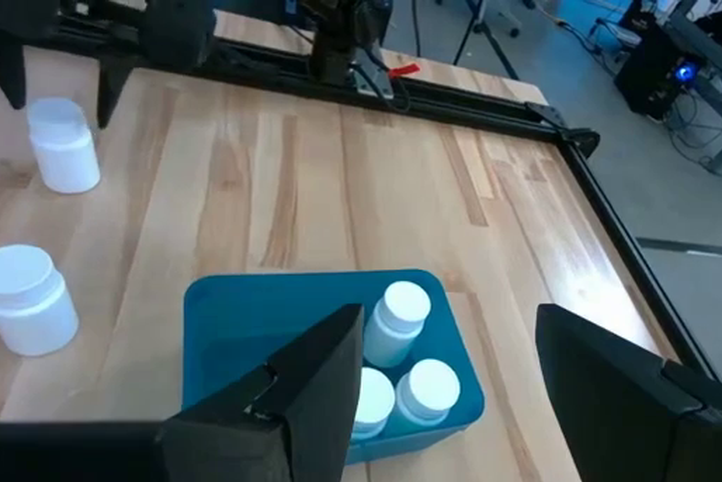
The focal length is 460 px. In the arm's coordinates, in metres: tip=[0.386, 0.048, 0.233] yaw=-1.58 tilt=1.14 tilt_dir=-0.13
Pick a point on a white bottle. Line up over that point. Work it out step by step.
White bottle: at (394, 329)
Where the gripper would land: below the image
Gap right in the image: about 0.022 m
Gap up in the image: about 0.129 m
Image right, in the arm's axes = (cos(yaw), sin(yaw)) = (cos(-1.58), sin(-1.58)) = (-0.009, -1.000)
Image up, in the arm's axes = (-sin(yaw), cos(yaw)) = (1.000, -0.009)
Move = gap right * image right + gap up * image up = 0.022 * (-0.009, -1.000) + 0.129 * (1.000, -0.009) = (0.129, -0.023) m
New position = tip + move = (0.386, 0.048) + (0.129, -0.023) = (0.515, 0.025) m
Length of the move = sqrt(0.129^2 + (-0.023)^2) = 0.131 m
Lined up to begin with (within 0.02 m)? 0.131 >= 0.02, so no
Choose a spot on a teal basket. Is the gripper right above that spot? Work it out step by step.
Teal basket: at (249, 311)
Where the gripper would land: below the image
Gap right in the image: about -0.083 m
Gap up in the image: about 0.138 m
Image right, in the arm's axes = (cos(yaw), sin(yaw)) = (cos(-1.58), sin(-1.58)) = (-0.009, -1.000)
Image up, in the arm's axes = (-sin(yaw), cos(yaw)) = (1.000, -0.009)
Move = gap right * image right + gap up * image up = -0.083 * (-0.009, -1.000) + 0.138 * (1.000, -0.009) = (0.139, 0.082) m
New position = tip + move = (0.386, 0.048) + (0.139, 0.082) = (0.525, 0.130) m
Length of the move = sqrt(0.139^2 + 0.082^2) = 0.161 m
Lined up (within 0.02 m)? 0.161 >= 0.02, so no
